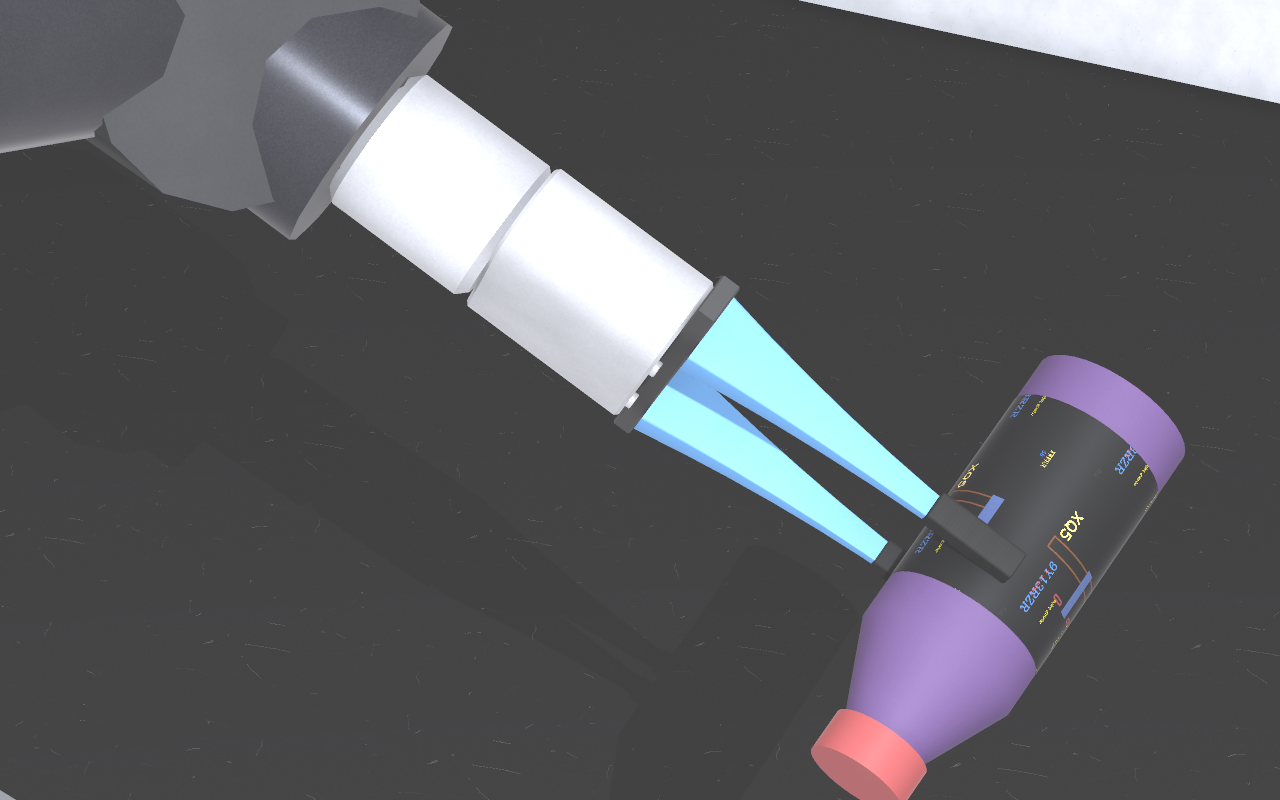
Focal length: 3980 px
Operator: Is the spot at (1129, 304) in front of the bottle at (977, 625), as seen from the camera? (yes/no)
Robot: No.
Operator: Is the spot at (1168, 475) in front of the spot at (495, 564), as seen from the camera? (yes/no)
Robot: Yes.
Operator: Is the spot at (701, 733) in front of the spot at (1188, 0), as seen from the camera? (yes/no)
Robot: Yes.
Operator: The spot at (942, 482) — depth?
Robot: 327 cm.
